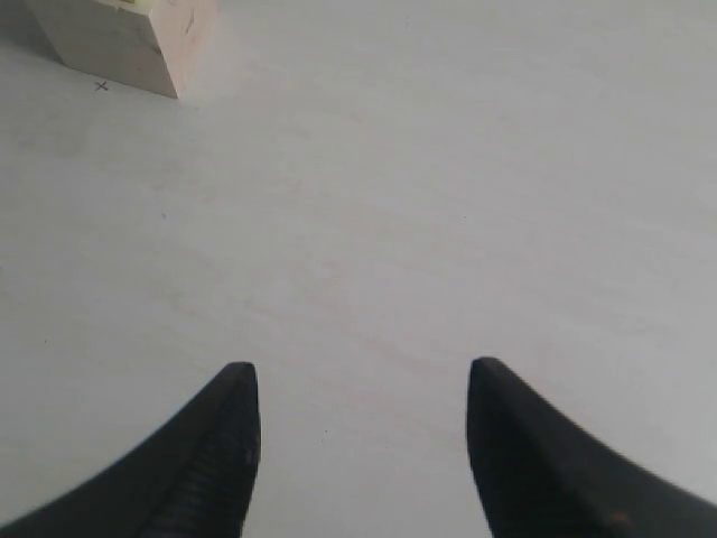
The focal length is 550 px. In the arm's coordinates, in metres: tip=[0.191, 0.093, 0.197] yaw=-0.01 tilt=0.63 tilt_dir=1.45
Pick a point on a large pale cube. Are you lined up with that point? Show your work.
Large pale cube: pixel (140, 44)
Going straight down, the gripper lands at: (321, 399)
Error right in the picture ≈ -0.116 m
Error up in the picture ≈ 0.202 m
Picture right, in the arm's axes = (cos(yaw), sin(yaw)) = (cos(-0.01), sin(-0.01)) = (1.000, -0.010)
Picture up, in the arm's axes = (-sin(yaw), cos(yaw)) = (0.010, 1.000)
Move = error right × picture right + error up × picture up = -0.116 × (1.000, -0.010) + 0.202 × (0.010, 1.000) = (-0.114, 0.203) m
Target = tip + move = (0.191, 0.093) + (-0.114, 0.203) = (0.077, 0.296) m
Distance to move = √((-0.114)² + 0.203²) = 0.233 m
Lined up (within 0.02 m)? 0.233 ≥ 0.02, so no
